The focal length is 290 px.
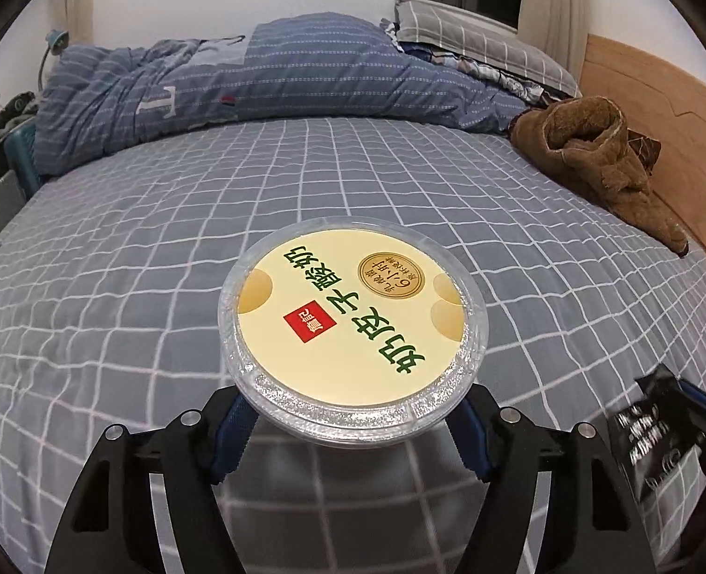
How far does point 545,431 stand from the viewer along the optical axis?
6.6 cm

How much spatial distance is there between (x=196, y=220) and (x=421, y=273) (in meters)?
0.268

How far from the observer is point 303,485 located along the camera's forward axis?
11.5 centimetres

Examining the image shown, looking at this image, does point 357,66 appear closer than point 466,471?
No

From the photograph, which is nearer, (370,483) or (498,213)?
(370,483)

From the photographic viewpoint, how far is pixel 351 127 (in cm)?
56.5

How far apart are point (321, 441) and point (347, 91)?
0.699 metres

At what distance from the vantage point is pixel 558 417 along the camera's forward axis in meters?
0.136

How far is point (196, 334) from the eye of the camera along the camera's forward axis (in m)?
0.171

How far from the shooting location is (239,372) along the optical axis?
0.071 m

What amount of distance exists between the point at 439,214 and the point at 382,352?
253mm

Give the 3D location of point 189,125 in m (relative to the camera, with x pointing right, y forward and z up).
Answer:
(-0.415, 0.558, 0.412)

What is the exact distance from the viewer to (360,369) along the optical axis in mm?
73

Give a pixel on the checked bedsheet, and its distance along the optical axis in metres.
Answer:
[117, 288], 0.190 metres

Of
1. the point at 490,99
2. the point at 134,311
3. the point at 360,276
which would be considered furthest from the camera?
the point at 490,99

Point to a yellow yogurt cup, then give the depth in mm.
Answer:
(351, 329), 81 mm

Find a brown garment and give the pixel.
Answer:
(599,156)

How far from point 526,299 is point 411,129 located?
53.1cm

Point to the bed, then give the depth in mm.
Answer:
(164, 263), 218 mm

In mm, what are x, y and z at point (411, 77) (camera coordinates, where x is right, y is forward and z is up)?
(143, 554, 511)

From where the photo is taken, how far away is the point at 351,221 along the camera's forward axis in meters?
0.116
